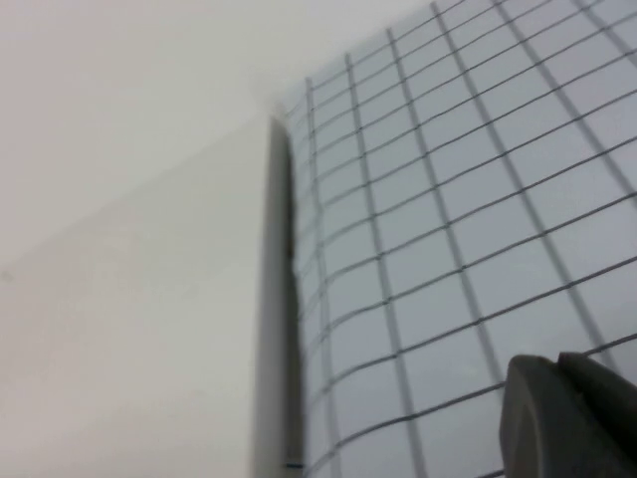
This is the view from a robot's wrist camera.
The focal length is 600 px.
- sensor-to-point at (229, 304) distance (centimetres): 46
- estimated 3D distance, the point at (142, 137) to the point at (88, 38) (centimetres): 11
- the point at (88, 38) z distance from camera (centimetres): 58
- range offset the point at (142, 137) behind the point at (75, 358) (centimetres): 12
